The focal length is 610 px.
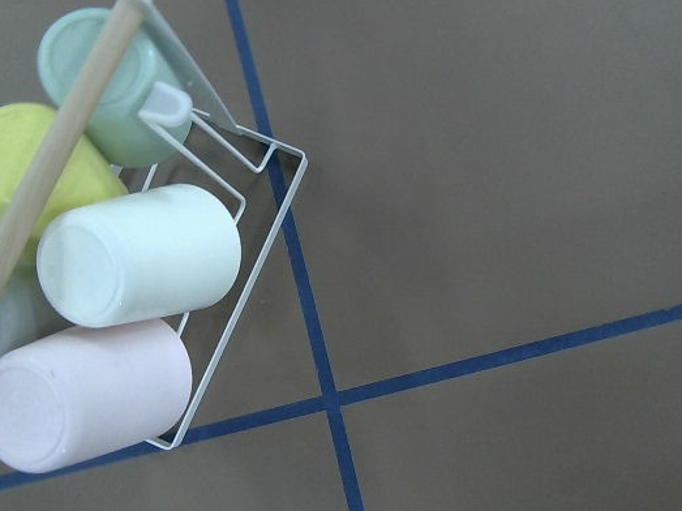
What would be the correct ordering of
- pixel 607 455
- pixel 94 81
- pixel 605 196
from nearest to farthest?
pixel 94 81, pixel 607 455, pixel 605 196

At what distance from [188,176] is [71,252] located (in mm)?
182

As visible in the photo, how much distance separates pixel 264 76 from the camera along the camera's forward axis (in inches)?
18.25

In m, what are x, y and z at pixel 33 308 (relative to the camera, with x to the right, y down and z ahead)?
(-0.151, 0.026, 0.300)

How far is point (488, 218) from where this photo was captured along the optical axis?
0.429 meters

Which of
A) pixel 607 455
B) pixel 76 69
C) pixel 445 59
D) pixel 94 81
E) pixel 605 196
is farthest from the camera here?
pixel 445 59

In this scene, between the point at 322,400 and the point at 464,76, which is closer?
the point at 322,400

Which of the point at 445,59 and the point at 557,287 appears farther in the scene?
the point at 445,59

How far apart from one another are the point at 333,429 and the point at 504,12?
330mm

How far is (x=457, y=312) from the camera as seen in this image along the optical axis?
42.0cm

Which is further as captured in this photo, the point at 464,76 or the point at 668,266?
the point at 464,76

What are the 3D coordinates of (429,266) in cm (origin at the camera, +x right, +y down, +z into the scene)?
(6.3, 0.8, 42.7)

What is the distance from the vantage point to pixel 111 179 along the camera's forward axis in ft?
1.089

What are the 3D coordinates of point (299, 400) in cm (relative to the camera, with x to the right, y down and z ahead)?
(-2.9, 10.1, 41.9)

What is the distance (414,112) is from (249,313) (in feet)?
0.621

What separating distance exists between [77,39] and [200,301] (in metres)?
0.147

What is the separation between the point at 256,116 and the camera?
0.458 m

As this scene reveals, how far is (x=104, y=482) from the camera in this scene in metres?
0.421

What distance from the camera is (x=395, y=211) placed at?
436 mm

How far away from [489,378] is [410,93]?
0.214 metres

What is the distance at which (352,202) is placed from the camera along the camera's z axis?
0.440 metres

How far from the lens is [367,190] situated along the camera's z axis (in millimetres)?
441

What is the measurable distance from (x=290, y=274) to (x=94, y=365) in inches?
6.90
